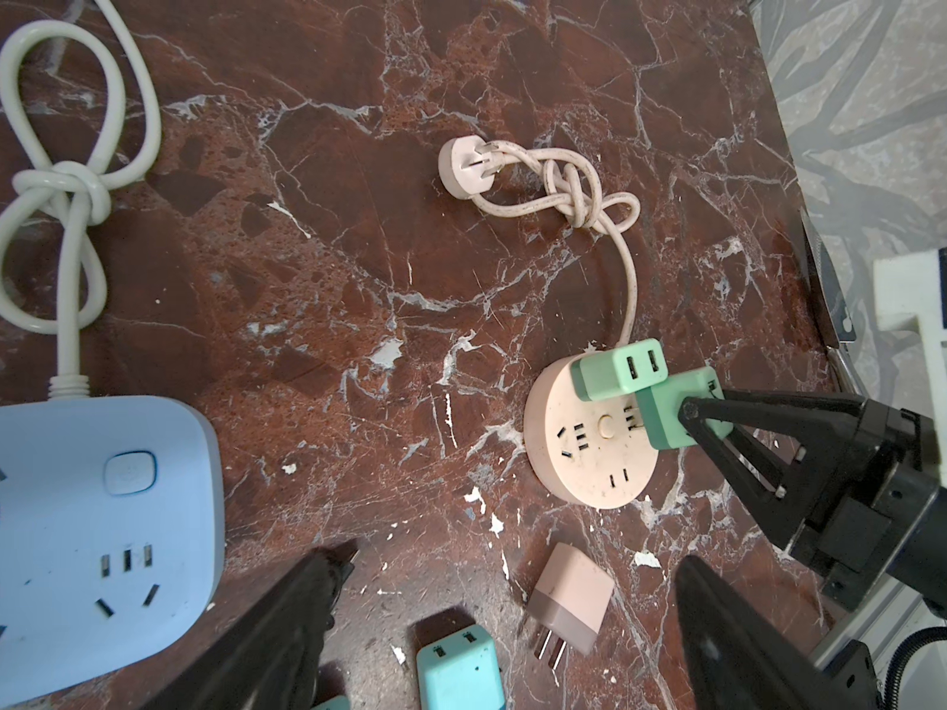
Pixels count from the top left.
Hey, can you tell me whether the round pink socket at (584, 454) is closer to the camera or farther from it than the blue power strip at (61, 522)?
Farther.
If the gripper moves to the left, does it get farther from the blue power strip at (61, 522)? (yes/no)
No.
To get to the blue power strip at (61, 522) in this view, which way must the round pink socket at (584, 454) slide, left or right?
Left.
